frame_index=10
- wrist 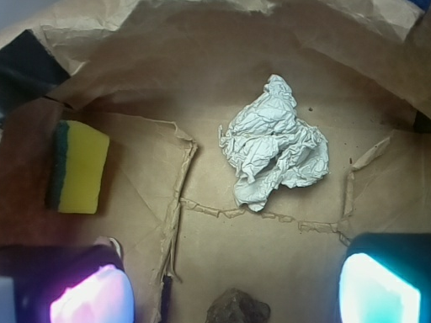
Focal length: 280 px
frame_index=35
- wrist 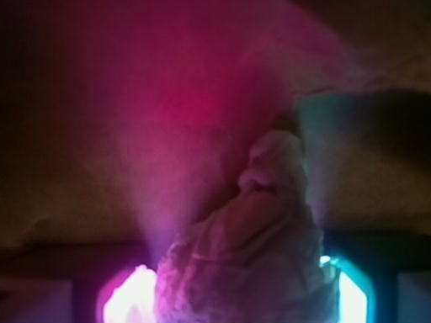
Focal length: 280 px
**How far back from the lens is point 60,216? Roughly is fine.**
0.07m

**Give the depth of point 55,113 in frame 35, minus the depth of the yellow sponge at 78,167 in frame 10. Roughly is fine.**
-0.10m

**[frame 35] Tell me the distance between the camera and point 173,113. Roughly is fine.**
0.07m

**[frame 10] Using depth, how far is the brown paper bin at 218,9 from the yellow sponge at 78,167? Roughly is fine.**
0.12m

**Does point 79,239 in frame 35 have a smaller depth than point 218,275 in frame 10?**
yes

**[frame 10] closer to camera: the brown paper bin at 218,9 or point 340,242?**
the brown paper bin at 218,9

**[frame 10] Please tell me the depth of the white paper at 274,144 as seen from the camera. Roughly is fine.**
0.15m

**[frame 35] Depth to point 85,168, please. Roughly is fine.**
0.07m

